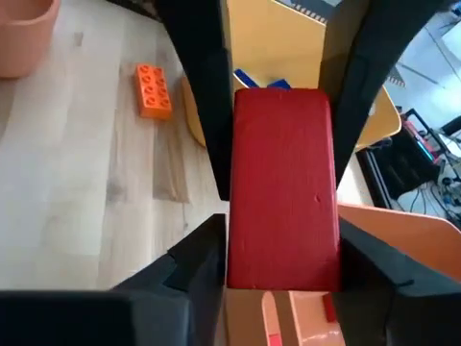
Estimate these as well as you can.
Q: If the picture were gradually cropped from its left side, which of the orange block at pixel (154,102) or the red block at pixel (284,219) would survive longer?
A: the red block
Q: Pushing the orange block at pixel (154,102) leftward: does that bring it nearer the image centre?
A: no
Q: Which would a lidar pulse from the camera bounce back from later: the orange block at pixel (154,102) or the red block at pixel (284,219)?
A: the orange block
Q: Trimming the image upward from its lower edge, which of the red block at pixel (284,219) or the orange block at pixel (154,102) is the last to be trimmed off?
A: the orange block
